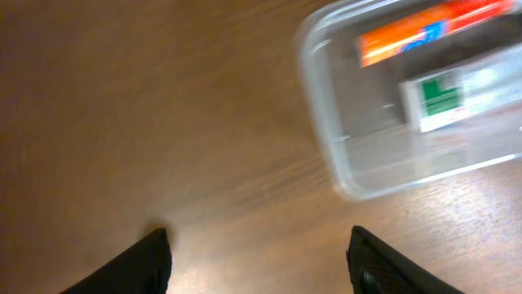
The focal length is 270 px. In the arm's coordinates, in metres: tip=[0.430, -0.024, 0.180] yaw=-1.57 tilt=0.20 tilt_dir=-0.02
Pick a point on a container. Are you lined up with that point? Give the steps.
Container: at (387, 158)
Going straight down, the gripper lands at: (260, 134)
Offset right in the picture: about 0.139 m
Offset up in the picture: about -0.026 m
Picture right, in the arm's axes = (cos(yaw), sin(yaw)) = (cos(-1.57), sin(-1.57)) = (0.001, -1.000)
Picture up, in the arm's axes = (-sin(yaw), cos(yaw)) = (1.000, 0.001)
Move = offset right * picture right + offset up * picture up = 0.139 * (0.001, -1.000) + (-0.026) * (1.000, 0.001) = (-0.026, -0.139) m
Goal = tip + move = (0.430, -0.024) + (-0.026, -0.139) = (0.404, -0.163) m
Distance to move = sqrt((-0.026)^2 + (-0.139)^2) = 0.141 m
Lined up (within 0.02 m)? 0.141 >= 0.02, so no
